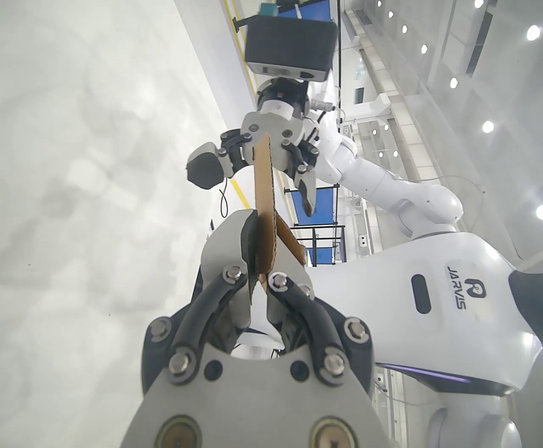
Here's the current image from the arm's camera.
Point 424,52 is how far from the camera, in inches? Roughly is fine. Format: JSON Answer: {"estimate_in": 152}
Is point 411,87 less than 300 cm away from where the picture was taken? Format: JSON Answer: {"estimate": false}
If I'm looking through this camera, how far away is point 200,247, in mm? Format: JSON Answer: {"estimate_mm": 480}
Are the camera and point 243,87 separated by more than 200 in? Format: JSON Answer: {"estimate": false}
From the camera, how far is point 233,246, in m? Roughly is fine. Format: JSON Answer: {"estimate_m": 0.10}
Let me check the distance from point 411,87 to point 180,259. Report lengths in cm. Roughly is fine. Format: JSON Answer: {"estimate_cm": 642}
